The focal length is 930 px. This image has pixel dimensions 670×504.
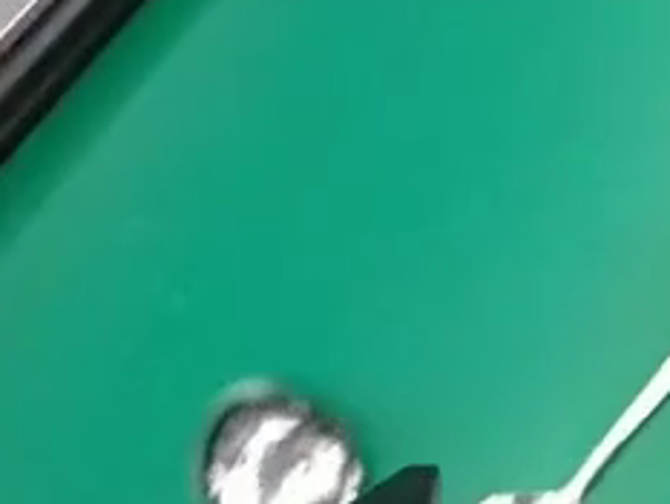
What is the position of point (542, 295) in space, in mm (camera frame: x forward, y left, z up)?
(275, -62, -13)

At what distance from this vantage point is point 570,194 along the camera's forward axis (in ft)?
0.961

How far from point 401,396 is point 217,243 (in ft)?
0.275

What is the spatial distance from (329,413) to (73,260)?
10.6 centimetres

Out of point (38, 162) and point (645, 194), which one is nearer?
point (645, 194)

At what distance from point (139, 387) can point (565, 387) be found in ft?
0.410

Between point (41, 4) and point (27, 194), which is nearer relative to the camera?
point (27, 194)

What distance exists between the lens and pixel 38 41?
365mm

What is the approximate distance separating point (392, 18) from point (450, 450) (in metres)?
0.171

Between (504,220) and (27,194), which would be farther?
(27,194)

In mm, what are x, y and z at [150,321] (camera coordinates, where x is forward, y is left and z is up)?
(305, 54, -22)

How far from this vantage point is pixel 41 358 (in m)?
0.307

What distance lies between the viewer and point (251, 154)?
0.333 metres

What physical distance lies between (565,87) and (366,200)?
0.258 ft

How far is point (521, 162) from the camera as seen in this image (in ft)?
0.998

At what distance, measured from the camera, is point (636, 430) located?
0.800 feet

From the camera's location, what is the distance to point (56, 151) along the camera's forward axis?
354 mm

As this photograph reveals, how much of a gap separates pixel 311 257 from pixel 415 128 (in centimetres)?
5.9

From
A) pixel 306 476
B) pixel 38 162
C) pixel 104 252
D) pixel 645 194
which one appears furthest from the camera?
pixel 38 162

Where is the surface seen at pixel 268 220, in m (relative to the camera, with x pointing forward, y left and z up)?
(0.316, 0.019, 0.010)

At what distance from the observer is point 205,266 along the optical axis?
12.25 inches

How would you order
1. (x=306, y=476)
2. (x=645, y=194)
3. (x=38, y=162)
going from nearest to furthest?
1. (x=306, y=476)
2. (x=645, y=194)
3. (x=38, y=162)

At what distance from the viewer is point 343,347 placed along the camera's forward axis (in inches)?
11.10
